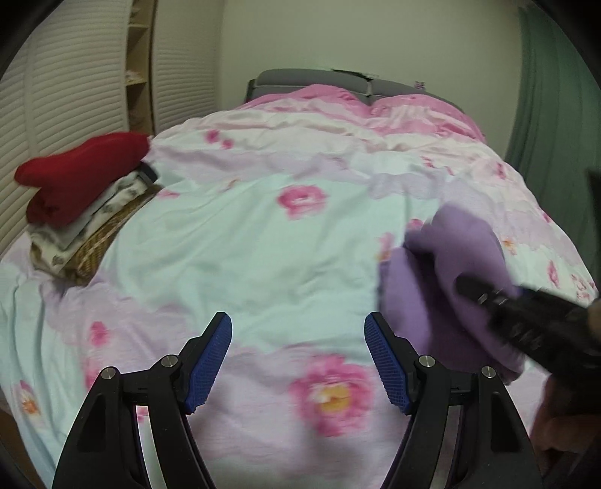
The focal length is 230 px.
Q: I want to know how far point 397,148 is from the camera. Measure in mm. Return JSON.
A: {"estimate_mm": 548}
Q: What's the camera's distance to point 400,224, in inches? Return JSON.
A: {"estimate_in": 12.3}
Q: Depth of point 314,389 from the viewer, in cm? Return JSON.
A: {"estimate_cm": 17.7}
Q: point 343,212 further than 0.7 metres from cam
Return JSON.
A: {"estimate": false}
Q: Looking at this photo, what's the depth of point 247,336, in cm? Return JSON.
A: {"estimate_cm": 20.2}
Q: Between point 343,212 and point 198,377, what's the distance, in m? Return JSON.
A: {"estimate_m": 0.271}
